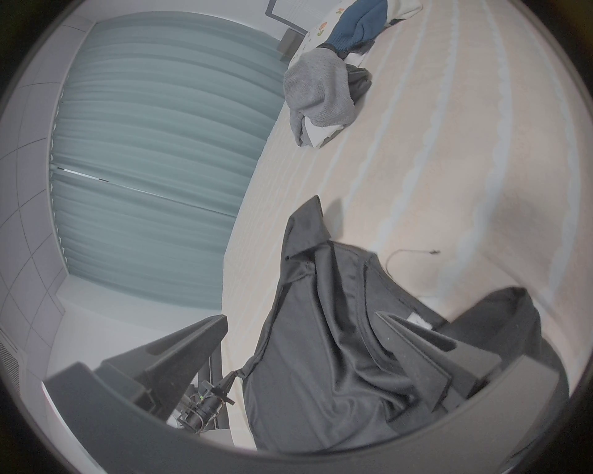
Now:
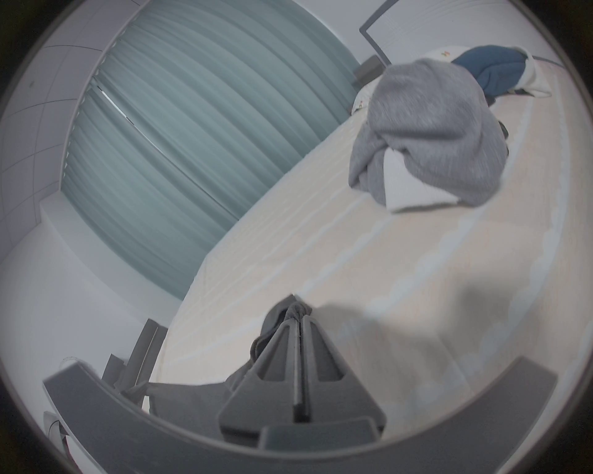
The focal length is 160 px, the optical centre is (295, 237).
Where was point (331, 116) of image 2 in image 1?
[274, 95]
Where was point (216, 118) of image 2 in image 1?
[180, 141]
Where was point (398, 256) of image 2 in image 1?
[324, 165]
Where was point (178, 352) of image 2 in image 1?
[235, 320]
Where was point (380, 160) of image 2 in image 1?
[304, 124]
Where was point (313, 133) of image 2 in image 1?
[265, 116]
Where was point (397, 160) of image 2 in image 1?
[308, 121]
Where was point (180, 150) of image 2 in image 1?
[162, 181]
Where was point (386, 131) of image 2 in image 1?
[299, 108]
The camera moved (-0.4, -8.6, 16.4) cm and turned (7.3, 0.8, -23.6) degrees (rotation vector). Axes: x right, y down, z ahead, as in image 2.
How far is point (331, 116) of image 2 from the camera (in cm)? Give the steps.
Same point in image 1: (274, 95)
Lens distortion: too large to triangulate
Depth ≈ 103.8 cm
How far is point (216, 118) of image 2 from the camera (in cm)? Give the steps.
Same point in image 1: (180, 141)
Lens distortion: too large to triangulate
Depth ≈ 95.7 cm
